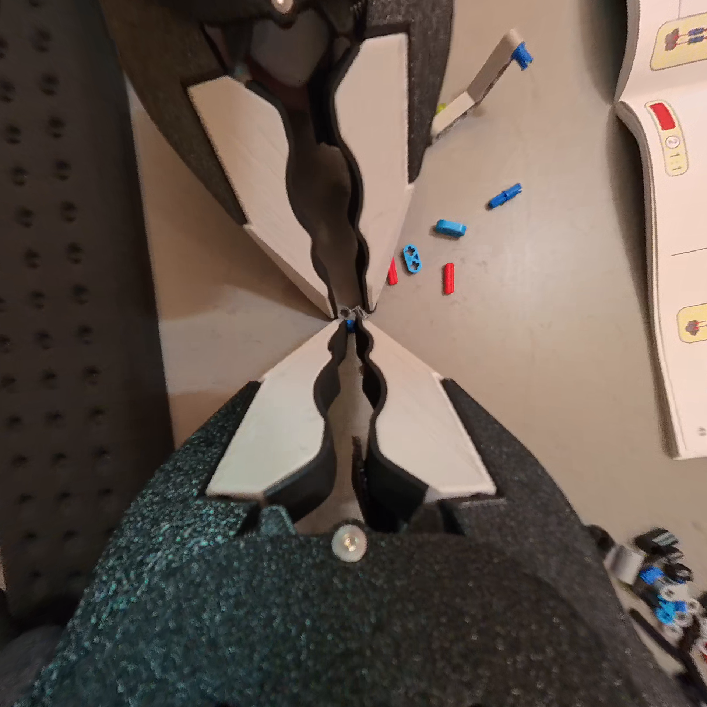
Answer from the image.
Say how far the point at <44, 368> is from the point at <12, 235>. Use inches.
Approximately 2.8 in.
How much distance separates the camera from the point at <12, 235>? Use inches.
I'd say 6.2 in.
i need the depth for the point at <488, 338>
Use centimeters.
16.1 cm or so.
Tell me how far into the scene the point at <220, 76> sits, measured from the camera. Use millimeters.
Estimated at 87 mm.
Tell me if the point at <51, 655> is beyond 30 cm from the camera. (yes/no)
No
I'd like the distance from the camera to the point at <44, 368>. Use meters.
Roughly 0.158 m.
